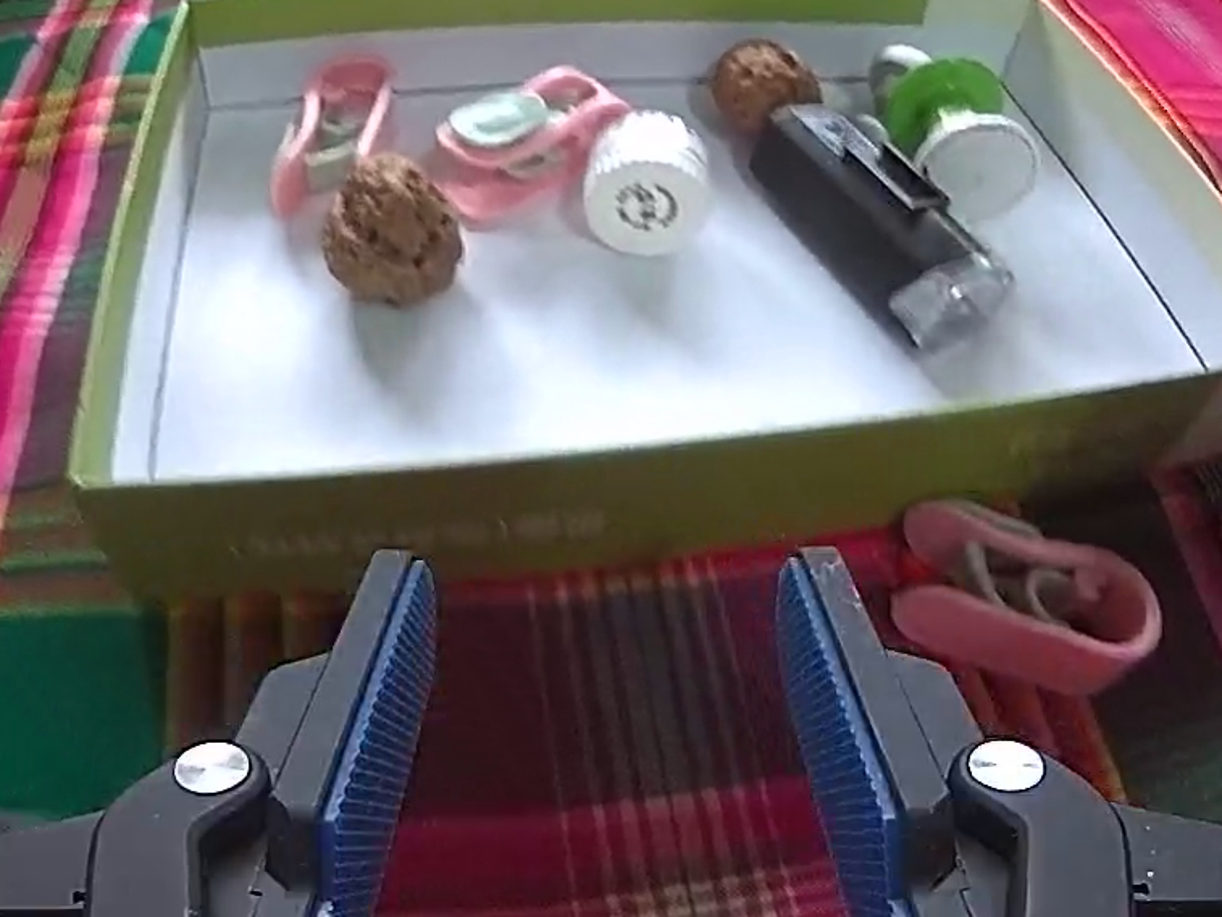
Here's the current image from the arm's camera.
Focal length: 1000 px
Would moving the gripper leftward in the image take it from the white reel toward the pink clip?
no
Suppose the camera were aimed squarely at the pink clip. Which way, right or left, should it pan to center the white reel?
left
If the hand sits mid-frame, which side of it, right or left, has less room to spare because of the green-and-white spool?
right
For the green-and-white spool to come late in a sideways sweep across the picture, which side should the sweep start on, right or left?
left
